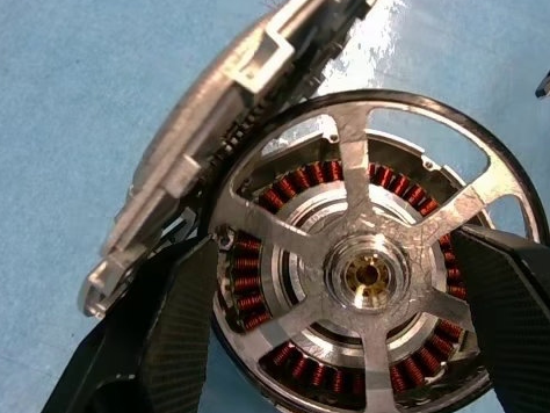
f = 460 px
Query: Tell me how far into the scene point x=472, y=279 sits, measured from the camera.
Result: 9.1 cm
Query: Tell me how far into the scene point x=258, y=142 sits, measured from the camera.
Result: 10.9 cm
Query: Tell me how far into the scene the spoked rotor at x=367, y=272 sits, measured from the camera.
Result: 11.3 cm
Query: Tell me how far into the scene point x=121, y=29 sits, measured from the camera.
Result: 18.6 cm
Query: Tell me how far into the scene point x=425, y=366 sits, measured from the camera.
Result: 11.8 cm
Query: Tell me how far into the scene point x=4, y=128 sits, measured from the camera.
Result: 17.2 cm
